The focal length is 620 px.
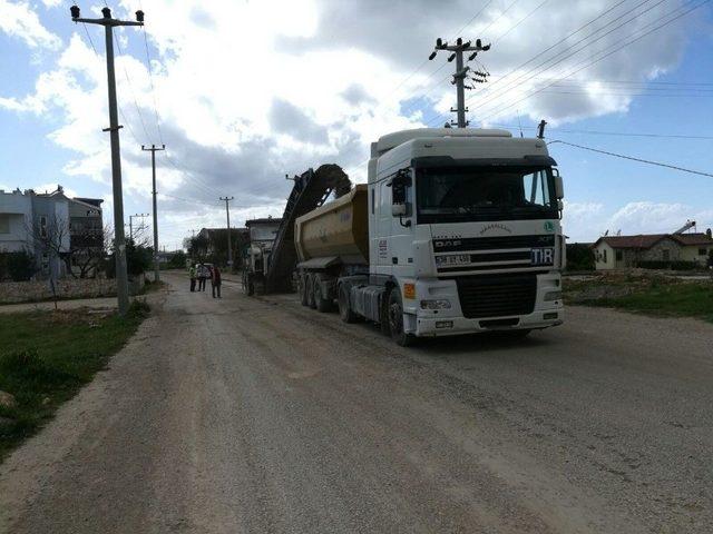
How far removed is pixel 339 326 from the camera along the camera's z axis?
15.1m

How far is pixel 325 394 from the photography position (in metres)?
7.68

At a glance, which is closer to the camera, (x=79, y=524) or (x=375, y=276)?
(x=79, y=524)

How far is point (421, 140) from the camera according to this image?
10.0 meters

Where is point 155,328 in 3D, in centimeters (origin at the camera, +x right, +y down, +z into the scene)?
(-548, 169, 1700)

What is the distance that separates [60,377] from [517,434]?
22.1ft

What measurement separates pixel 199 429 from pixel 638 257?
78.0 meters

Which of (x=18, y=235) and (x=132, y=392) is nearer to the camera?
(x=132, y=392)

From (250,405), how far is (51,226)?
48512 mm

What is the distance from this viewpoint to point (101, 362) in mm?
11164

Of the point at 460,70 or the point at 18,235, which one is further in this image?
the point at 18,235

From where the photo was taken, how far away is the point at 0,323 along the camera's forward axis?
1969 cm

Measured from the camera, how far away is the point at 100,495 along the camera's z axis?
4652mm

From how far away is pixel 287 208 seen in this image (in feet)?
81.5

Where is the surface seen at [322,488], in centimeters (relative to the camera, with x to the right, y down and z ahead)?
(-25, 163, 457)

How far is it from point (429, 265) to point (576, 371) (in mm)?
2726

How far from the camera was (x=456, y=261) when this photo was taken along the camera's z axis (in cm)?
980

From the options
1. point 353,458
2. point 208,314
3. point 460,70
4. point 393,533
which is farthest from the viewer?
point 460,70

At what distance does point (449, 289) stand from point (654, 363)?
10.2 feet

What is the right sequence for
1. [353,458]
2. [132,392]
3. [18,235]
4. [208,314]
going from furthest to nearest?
[18,235], [208,314], [132,392], [353,458]

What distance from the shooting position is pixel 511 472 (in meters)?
4.72

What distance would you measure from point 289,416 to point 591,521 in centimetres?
357

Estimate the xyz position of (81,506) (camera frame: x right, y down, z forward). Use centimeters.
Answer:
(-196, 172, 446)
